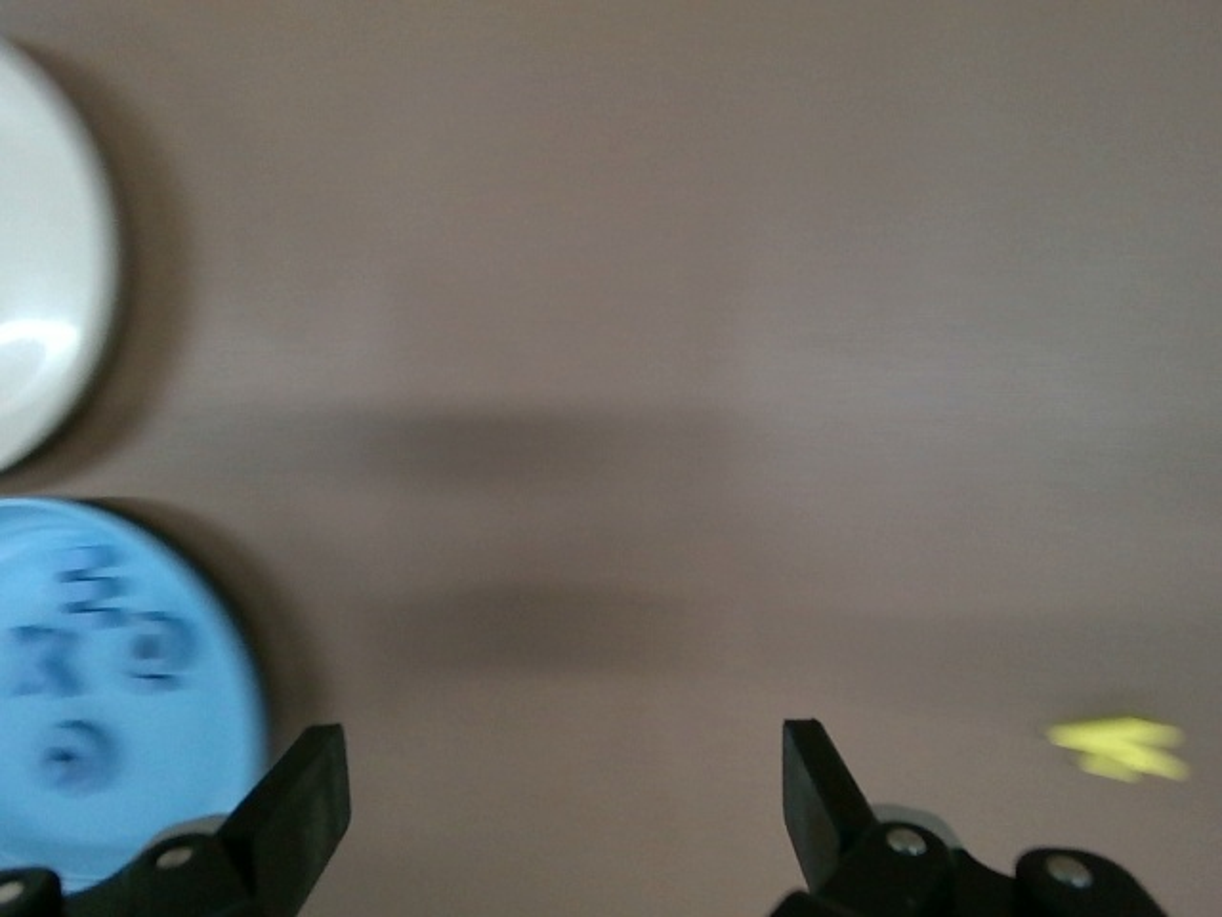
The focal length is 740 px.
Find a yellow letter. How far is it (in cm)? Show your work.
Position in the image: (1117, 749)
Endpoints: (1117, 717), (1117, 780)
Size in pixels = 780 - 717 = 63 px
Actual size ≈ 2.5 cm
Distance from the camera = focal length × actual size / size in pixels = 740 × 2.5 / 63 = 29.4 cm
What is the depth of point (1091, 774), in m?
0.280
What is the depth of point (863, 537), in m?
0.285
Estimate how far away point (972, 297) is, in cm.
27.4
